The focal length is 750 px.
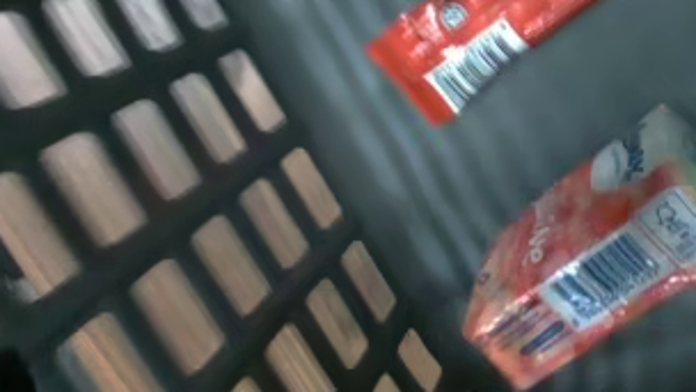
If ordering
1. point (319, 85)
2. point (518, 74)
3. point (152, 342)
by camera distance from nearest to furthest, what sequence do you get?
point (152, 342)
point (518, 74)
point (319, 85)

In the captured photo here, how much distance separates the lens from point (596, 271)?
0.18 meters

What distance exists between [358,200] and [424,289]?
0.04 metres

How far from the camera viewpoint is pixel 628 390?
0.790ft

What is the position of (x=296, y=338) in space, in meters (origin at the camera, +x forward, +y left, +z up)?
(0.210, 0.014, -0.038)

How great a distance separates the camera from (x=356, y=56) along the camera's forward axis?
0.779ft

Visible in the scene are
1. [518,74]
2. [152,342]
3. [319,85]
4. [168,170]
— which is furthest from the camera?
[319,85]

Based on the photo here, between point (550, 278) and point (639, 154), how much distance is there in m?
0.04

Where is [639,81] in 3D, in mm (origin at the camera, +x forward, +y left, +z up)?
(210, -86, 34)

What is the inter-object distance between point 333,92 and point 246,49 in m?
0.03

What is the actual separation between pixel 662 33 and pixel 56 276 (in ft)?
0.55

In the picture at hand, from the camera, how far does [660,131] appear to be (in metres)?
0.20

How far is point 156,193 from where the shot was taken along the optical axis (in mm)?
189

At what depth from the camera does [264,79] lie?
0.790ft

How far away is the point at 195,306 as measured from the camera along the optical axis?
18.6cm

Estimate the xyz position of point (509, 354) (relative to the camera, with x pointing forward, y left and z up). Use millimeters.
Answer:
(203, -44, -42)

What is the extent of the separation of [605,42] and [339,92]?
0.282ft

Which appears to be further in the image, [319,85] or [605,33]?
[319,85]

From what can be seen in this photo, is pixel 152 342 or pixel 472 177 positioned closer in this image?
pixel 152 342

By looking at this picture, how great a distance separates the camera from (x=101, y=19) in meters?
0.19

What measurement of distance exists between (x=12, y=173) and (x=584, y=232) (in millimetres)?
135

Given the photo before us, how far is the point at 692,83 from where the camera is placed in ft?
0.67

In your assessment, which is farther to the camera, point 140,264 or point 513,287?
point 513,287
